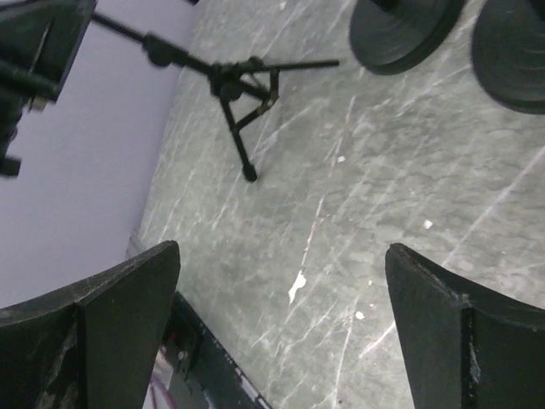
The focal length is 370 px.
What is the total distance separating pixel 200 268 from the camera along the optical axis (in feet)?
1.765

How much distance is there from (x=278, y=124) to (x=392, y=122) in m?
0.167

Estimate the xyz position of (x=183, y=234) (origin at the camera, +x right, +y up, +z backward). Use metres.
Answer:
(-0.142, -0.048, -0.604)

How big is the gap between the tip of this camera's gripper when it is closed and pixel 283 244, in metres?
0.246

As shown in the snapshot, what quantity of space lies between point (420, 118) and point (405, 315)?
0.208 meters

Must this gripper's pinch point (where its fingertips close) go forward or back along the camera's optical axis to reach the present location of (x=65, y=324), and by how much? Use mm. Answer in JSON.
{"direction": "back", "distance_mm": 70}

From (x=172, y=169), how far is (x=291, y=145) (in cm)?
34.7

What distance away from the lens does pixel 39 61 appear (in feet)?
1.032

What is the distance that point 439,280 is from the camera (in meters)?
0.097

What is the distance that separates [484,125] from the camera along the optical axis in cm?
24.2

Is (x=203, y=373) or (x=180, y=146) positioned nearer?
(x=203, y=373)

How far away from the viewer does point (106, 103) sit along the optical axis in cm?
71.3

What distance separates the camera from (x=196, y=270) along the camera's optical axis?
0.550 m

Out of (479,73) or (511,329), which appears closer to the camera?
(511,329)

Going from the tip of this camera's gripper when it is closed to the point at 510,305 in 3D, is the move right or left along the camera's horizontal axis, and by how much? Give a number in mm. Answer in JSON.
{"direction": "right", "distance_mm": 49}

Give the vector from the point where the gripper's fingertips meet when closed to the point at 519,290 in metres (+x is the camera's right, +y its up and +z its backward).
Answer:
(0.142, -0.034, -0.060)

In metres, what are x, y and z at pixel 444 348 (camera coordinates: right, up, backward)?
(0.043, -0.036, -0.089)

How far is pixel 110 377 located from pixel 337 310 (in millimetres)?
248

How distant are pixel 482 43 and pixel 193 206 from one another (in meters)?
0.455

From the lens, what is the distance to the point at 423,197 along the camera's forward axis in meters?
0.271

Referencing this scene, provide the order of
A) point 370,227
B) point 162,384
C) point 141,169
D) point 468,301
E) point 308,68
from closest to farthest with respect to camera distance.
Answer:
point 468,301
point 370,227
point 308,68
point 162,384
point 141,169

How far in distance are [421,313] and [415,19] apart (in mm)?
262

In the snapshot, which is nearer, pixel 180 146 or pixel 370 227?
pixel 370 227

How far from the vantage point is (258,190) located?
1.486ft

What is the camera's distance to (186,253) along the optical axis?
1.920 feet

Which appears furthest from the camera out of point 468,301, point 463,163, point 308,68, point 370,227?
point 308,68

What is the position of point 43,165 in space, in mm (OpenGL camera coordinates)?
(-408, 69, -685)
